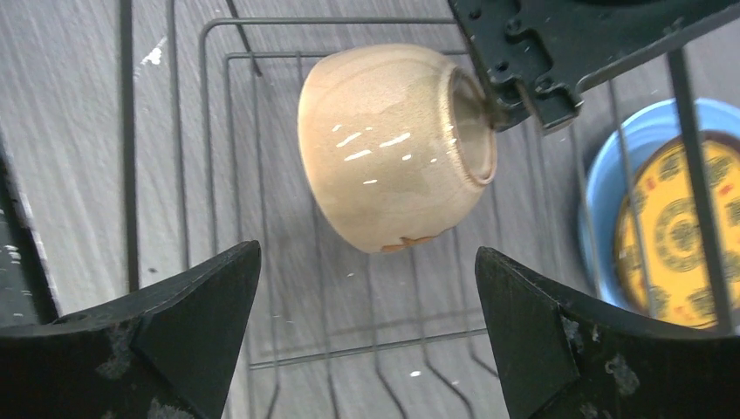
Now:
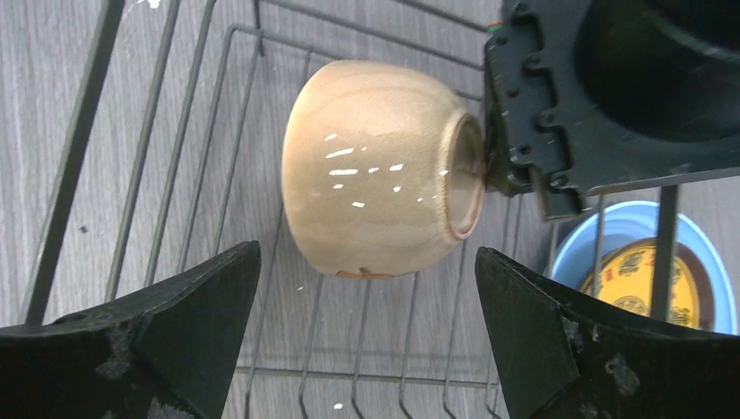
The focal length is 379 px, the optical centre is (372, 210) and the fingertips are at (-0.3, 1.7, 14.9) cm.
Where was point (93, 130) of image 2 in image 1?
[137, 183]
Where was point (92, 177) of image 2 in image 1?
[147, 224]
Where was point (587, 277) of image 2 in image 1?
[622, 199]
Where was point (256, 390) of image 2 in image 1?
[337, 374]
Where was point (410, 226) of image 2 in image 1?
[433, 186]
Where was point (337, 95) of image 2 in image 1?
[332, 87]
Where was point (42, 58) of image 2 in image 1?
[81, 135]
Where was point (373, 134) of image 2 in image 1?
[376, 113]
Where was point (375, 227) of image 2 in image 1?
[402, 196]
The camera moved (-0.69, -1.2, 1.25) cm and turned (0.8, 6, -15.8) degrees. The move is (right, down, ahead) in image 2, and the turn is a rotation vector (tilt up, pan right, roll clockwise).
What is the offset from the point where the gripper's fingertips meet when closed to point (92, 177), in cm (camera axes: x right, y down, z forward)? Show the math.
Same point in image 1: (147, 224)
Lens distortion: small
With the camera's turn undone = (147, 224) rotated by (-0.8, -6, 15.8) degrees = (95, 159)
Disparity in y = 159 − 177 = -18 px
Pixels from centre = 159 − 210 = -51 px
Depth = (focal length × move down − pixels from centre × move ahead) / disparity = (379 × (-1.2) − (-51) × 1.25) / (-18) = (-454.8 − (-63.75)) / (-18) = -391.05 / (-18) = 21.7 cm
Right of the camera ≈ -16.2 cm
Down from the camera ≈ -1.9 cm
Offset = (right, down, depth) − fingertips = (-16.2, -1.9, 21.7) − (-0.3, 1.7, 14.9) = (-15.9, -3.6, 6.8) cm
Would closing now pinch that exact spot? no
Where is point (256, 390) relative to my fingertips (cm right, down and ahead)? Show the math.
Same point in image 1: (337, 374)
Lens distortion: small
With the camera's turn undone = (337, 374) rotated by (-0.8, -6, 15.8) degrees = (251, 362)
Disparity in y = 362 − 390 = -28 px
Pixels from centre = 362 − 210 = 152 px
Depth = (focal length × move down − pixels from centre × move ahead) / disparity = (379 × (-1.2) − 152 × 1.25) / (-28) = (-454.8 − 190) / (-28) = -644.8 / (-28) = 23.0 cm
Right of the camera = (x − centre x) × depth / focal length = (256 − 372) × 23.0 / 379 = -7.0 cm
Down from the camera = (y − centre y) × depth / focal length = (390 − 210) × 23.0 / 379 = 10.9 cm
Offset = (right, down, depth) − fingertips = (-7.0, 10.9, 23.0) − (-0.3, 1.7, 14.9) = (-6.7, 9.2, 8.1) cm
Would closing now pinch that exact spot? no
